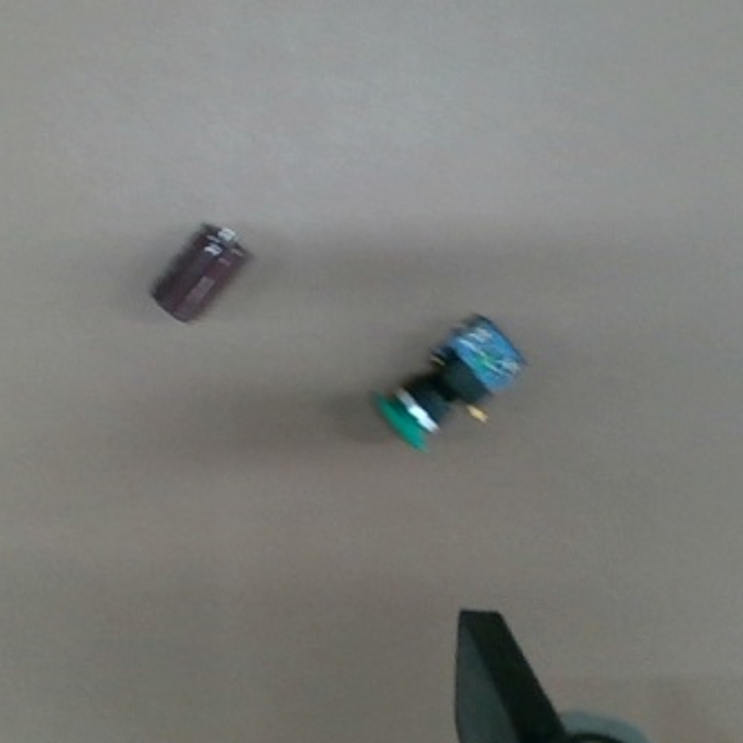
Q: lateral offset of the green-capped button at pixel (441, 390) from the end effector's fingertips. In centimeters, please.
right 10.9 centimeters
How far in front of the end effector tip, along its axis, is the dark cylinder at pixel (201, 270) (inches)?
about 12.4 inches
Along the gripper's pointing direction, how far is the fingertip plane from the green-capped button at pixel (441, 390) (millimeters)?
about 311 millimeters
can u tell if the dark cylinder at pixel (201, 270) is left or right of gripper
left
